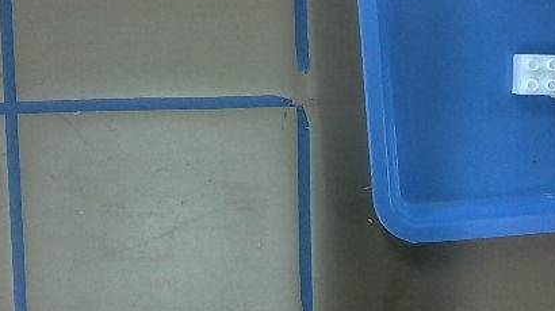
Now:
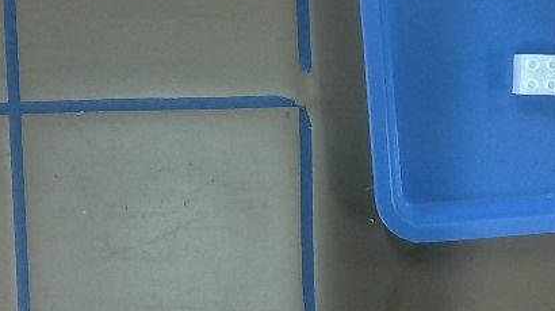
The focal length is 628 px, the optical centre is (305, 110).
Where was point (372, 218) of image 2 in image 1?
[370, 218]
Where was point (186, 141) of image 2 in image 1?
[183, 141]
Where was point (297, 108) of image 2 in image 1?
[294, 108]
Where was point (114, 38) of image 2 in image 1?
[111, 37]
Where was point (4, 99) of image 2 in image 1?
[0, 99]
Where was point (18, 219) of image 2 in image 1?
[14, 220]
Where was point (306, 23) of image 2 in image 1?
[304, 23]
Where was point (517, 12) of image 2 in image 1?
[516, 12]
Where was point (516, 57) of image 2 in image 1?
[515, 57]
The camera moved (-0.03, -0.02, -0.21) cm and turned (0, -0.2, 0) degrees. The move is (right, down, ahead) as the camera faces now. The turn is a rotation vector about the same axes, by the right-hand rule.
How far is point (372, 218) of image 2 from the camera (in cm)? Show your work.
Match in image 1: (370, 218)
Lens distortion: small
Without the rotation = (370, 218) rotated by (0, 0.2, 0) degrees = (372, 218)
Parallax in x = 372 - 372 = 0 px, too small to triangulate
Estimated depth ≈ 52.6 cm
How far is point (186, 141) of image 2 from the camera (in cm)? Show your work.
Match in image 1: (183, 141)
Lens distortion: small
Without the rotation = (183, 141) rotated by (0, 0.2, 0) degrees = (185, 141)
Parallax in x = 185 - 186 = -1 px, too small to triangulate
Estimated depth ≈ 52.2 cm
